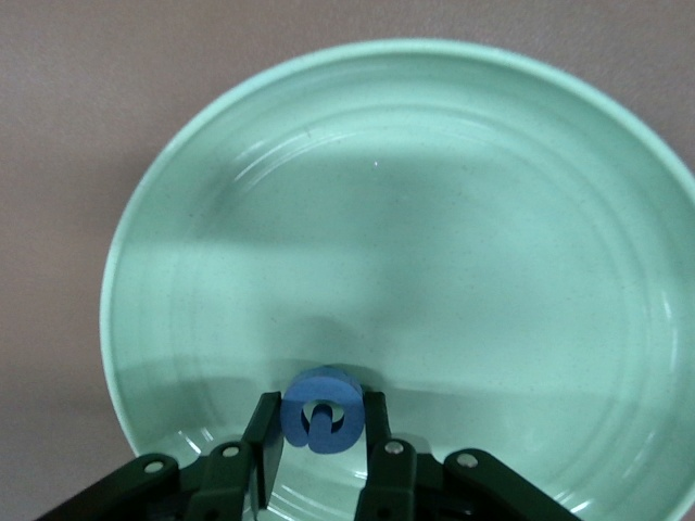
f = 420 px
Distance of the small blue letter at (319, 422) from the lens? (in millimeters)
148 mm, roughly.
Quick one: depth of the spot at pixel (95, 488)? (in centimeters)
10.0 cm from the camera.
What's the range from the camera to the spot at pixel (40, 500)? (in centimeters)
Its depth is about 20.0 cm.
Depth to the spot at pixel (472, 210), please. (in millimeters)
Maybe 138 mm.
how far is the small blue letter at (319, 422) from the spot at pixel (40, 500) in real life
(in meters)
They're about 0.158 m apart.
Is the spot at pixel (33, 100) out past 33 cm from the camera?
no
